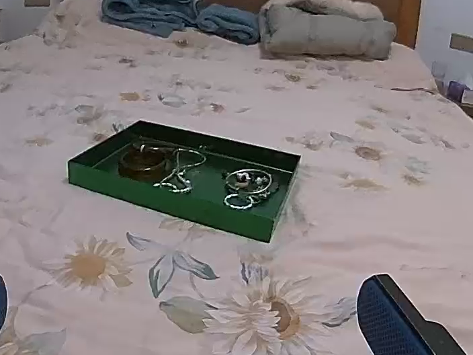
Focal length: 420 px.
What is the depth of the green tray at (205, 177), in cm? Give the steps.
Actual size ~ 31.2 cm
Edges: (83, 151), (285, 199)
Size in pixels = sqrt((285 - 83)**2 + (199 - 151)**2) = 208 px
Depth = focal length * actual size / size in pixels = 420 * 31.2 / 208 = 63.0 cm
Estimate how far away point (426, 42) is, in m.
1.853
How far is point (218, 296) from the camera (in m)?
0.398
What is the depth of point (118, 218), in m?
0.516
